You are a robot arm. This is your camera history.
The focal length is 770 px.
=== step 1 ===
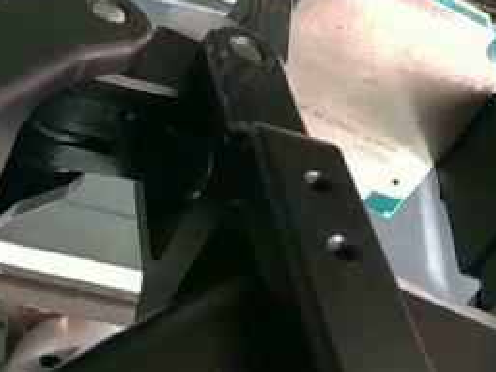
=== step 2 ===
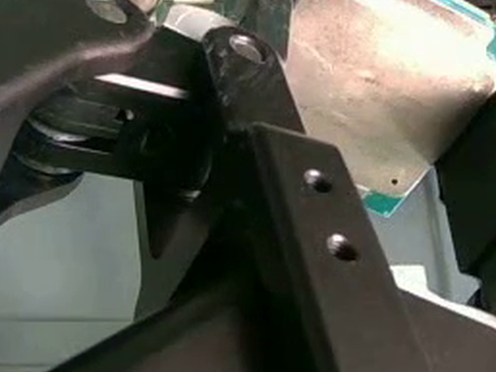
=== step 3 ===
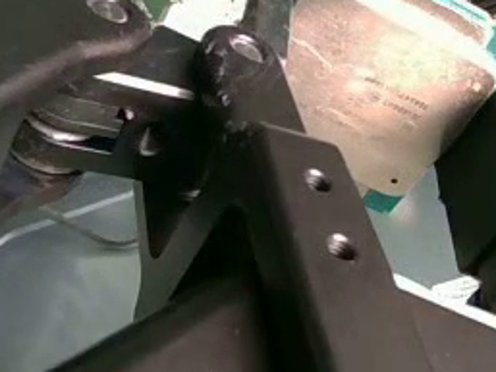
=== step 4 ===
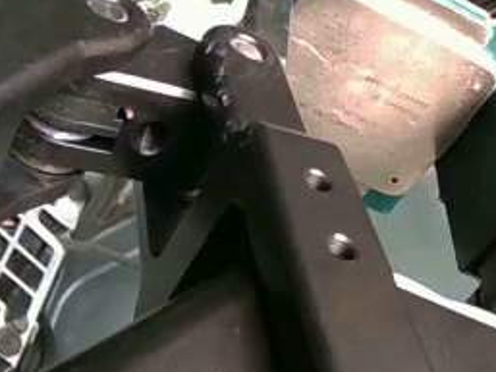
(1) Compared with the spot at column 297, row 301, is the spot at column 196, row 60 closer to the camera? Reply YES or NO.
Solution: NO.
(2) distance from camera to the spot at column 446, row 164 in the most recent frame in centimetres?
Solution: 14.9
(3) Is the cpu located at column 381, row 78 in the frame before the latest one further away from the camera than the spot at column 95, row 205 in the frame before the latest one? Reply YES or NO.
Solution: NO.
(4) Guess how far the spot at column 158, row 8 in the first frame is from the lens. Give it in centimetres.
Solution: 28.8
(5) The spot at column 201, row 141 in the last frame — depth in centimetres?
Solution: 11.2
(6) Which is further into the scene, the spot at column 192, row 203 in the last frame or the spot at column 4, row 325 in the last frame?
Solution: spot at column 4, row 325 in the last frame
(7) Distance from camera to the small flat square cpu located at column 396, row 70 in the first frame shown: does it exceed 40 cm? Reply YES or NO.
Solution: NO.
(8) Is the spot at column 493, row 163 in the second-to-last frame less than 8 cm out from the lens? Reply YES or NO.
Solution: NO.
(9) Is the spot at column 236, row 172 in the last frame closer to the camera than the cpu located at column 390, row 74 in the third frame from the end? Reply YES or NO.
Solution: YES.
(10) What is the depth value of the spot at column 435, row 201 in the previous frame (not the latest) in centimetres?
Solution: 23.7
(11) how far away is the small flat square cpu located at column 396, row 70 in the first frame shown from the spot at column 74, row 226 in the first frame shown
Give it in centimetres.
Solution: 9.0
